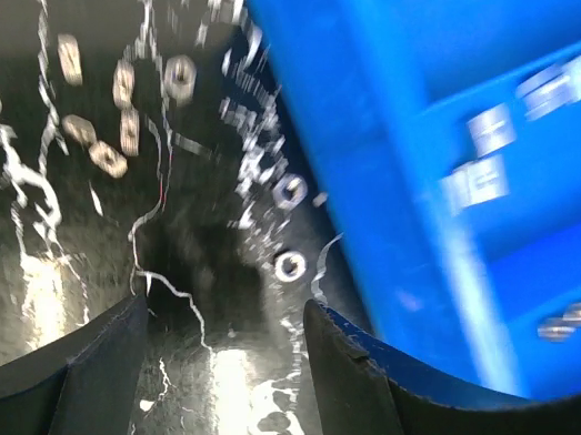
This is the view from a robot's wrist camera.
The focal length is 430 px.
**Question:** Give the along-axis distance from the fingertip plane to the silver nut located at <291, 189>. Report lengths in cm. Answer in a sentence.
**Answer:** Along the gripper's pointing direction, the silver nut located at <291, 189> lies ahead of the fingertips by 7.2 cm.

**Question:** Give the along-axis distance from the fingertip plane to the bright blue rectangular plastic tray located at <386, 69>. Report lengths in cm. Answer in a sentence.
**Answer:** Along the gripper's pointing direction, the bright blue rectangular plastic tray located at <386, 69> lies ahead of the fingertips by 3.3 cm.

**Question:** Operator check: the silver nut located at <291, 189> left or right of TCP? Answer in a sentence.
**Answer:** Relative to the gripper, the silver nut located at <291, 189> is on the right.

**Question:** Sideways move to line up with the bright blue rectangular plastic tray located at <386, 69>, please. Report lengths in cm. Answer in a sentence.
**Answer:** Relative to the jaws, the side-to-side position of the bright blue rectangular plastic tray located at <386, 69> is 4.4 cm to the right.

